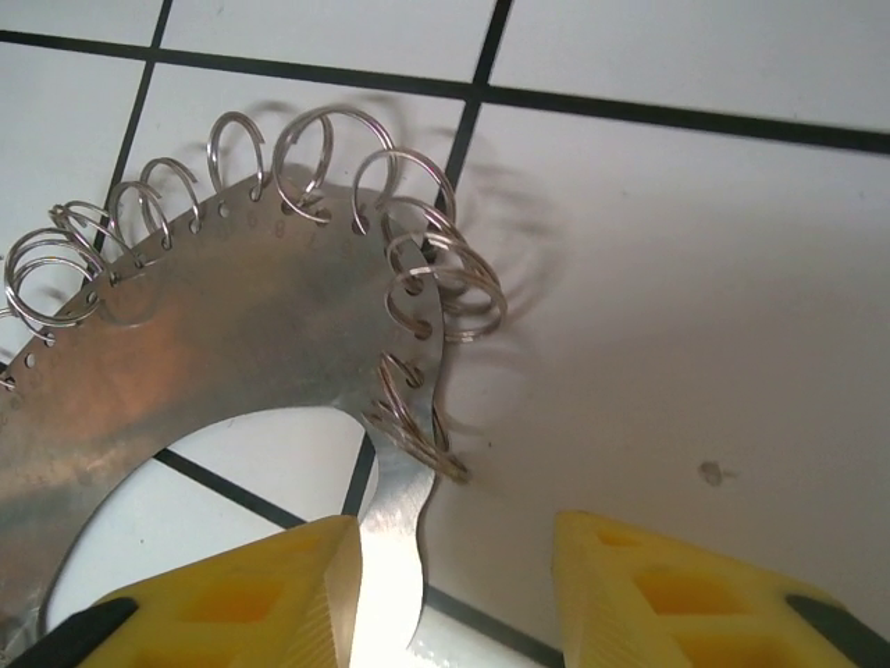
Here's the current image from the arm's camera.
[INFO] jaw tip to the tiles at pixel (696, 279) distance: 6.1 centimeters
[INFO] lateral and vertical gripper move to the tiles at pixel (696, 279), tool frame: right 4.2 centimeters / up 3.9 centimeters
